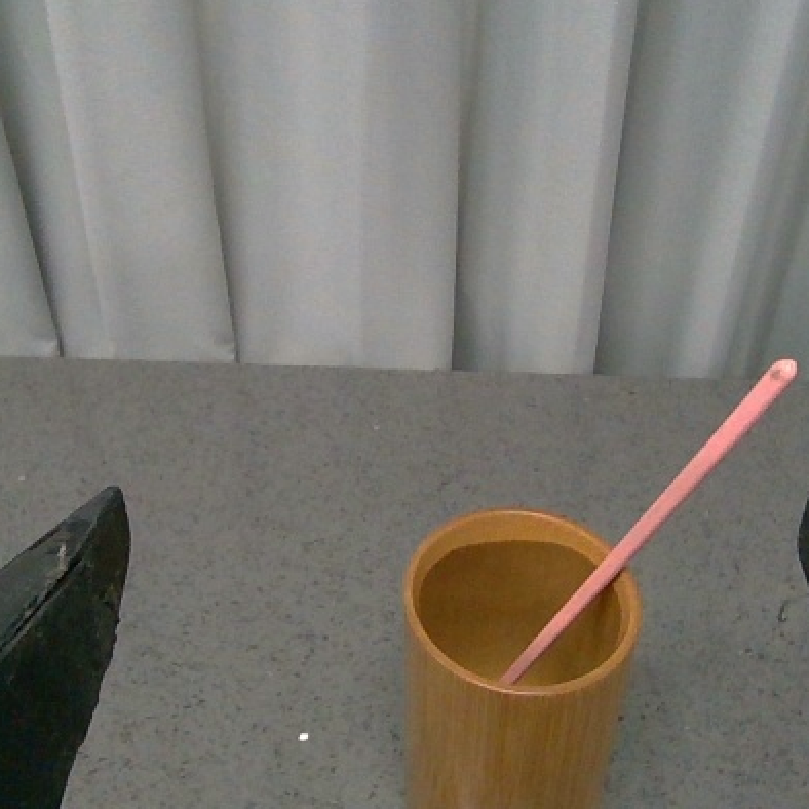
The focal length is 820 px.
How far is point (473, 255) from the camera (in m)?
0.633
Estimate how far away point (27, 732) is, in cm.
7.7
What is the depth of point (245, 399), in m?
0.603
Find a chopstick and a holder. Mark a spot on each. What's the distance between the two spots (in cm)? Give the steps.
Chopstick: at (660, 514), depth ≈ 27.5 cm
Holder: at (518, 709), depth ≈ 26.2 cm
Gap in the image plane ≈ 7.8 cm
Depth gap = 27.5 - 26.2 = 1.3 cm
Total distance = sqrt(gap in the image plane^2 + depth gap^2) = sqrt(7.8^2 + 1.3^2) = 7.9 cm
